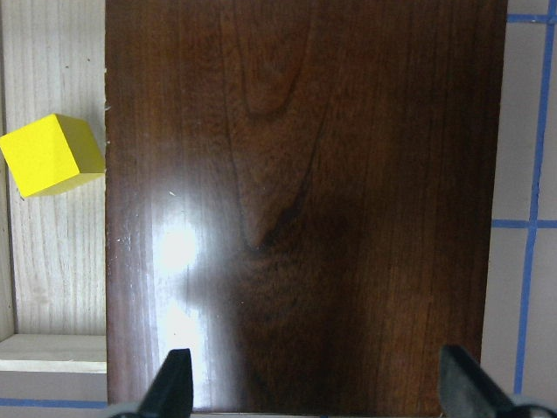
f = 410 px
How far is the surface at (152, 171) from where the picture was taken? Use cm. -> 26.8
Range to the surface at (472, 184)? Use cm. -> 27.0
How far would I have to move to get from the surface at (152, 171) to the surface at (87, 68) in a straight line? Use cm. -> 15.0
